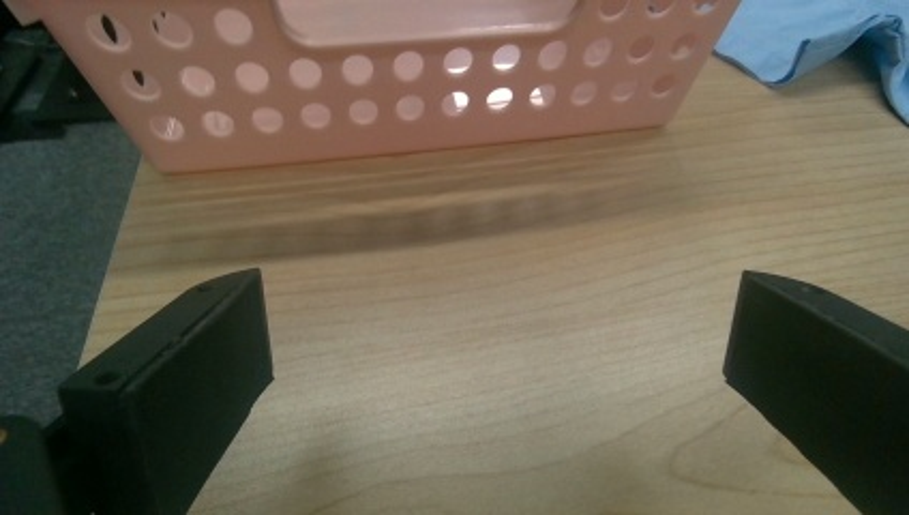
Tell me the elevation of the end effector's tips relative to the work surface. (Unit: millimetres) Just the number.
24
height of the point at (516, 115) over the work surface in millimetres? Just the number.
16
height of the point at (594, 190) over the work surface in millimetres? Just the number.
0
